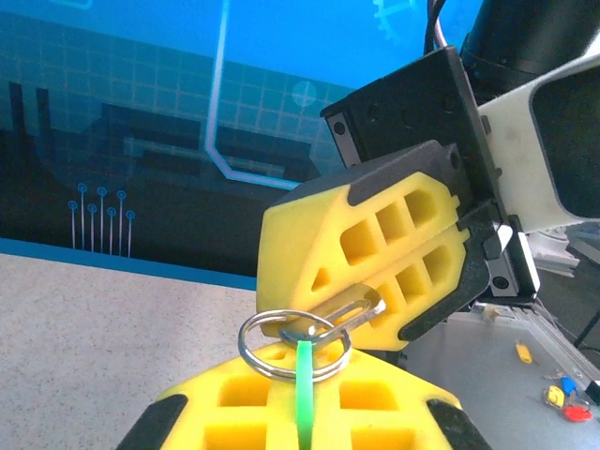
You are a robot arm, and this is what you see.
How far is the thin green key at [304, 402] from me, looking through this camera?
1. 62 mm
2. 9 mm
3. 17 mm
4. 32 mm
1

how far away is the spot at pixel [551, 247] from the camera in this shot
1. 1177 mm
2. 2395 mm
1

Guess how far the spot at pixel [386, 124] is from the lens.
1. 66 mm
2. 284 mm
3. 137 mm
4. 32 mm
3

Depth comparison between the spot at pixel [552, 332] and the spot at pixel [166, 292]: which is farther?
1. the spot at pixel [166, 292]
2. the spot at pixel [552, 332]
2

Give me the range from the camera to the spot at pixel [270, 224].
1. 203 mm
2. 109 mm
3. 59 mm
2

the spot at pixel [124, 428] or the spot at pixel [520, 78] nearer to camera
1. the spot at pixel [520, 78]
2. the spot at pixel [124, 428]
1

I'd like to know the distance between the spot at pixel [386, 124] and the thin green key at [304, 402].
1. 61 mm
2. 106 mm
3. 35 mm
2

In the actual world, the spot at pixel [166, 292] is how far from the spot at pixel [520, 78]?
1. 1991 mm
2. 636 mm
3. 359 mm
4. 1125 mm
2

